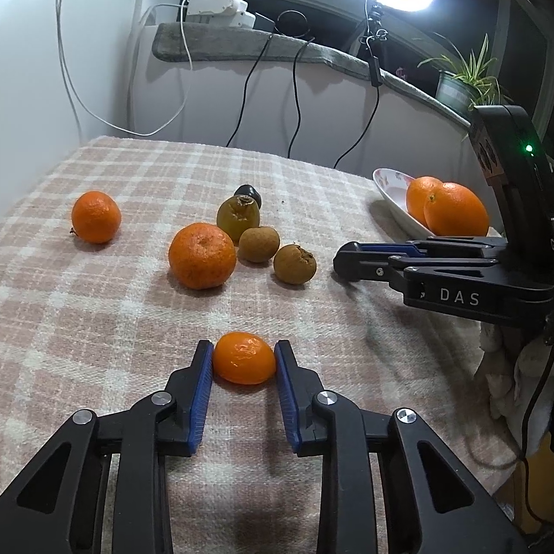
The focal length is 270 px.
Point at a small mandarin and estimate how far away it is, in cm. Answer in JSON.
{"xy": [244, 358], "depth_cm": 10.8}
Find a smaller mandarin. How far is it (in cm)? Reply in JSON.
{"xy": [95, 216], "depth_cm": 15.0}
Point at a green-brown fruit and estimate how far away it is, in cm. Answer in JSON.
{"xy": [239, 214], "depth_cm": 18.2}
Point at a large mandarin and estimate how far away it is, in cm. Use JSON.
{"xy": [202, 255], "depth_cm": 13.8}
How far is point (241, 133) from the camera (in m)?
0.47
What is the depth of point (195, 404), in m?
0.08
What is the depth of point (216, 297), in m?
0.15
